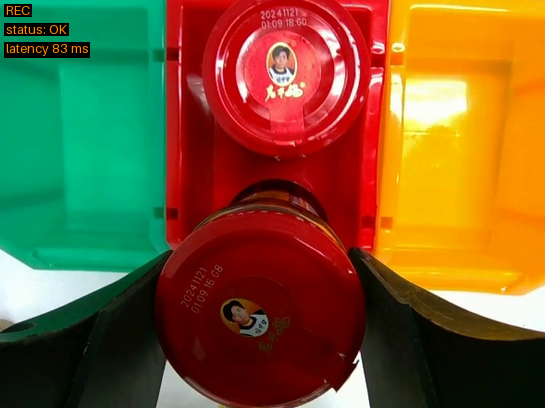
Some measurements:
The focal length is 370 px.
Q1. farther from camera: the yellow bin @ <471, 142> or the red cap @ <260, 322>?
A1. yellow bin

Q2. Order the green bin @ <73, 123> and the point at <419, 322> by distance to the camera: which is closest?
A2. point at <419, 322>

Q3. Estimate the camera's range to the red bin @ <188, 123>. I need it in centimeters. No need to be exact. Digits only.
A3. 21

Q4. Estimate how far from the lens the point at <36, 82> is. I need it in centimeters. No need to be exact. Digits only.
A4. 26

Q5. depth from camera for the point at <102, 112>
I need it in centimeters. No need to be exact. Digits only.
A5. 28

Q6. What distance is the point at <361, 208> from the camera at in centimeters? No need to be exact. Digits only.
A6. 20

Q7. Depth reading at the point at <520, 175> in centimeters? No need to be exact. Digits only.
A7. 24

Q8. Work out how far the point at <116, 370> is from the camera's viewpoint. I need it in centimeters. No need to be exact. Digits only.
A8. 9

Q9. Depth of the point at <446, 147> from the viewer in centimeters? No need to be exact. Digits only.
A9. 27

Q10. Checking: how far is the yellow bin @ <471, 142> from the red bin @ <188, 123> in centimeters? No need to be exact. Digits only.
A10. 20

